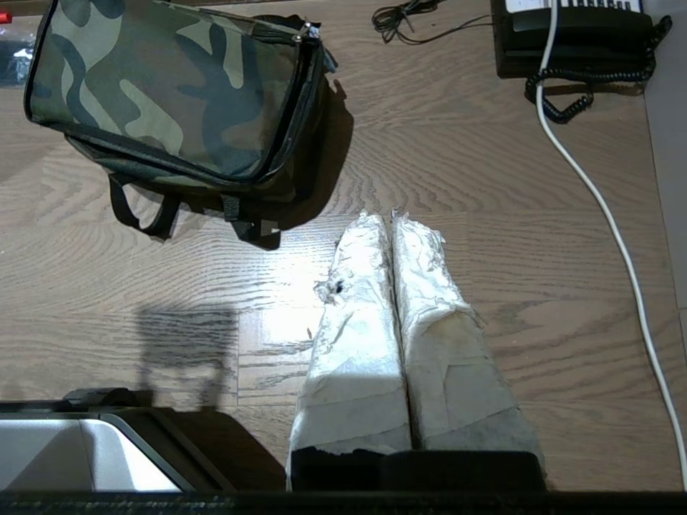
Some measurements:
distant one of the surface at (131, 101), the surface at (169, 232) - the surface at (169, 232)
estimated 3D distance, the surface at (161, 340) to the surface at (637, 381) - 26.1 inches
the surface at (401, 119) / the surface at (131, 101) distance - 14.9 inches
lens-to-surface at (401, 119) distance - 27.9 inches
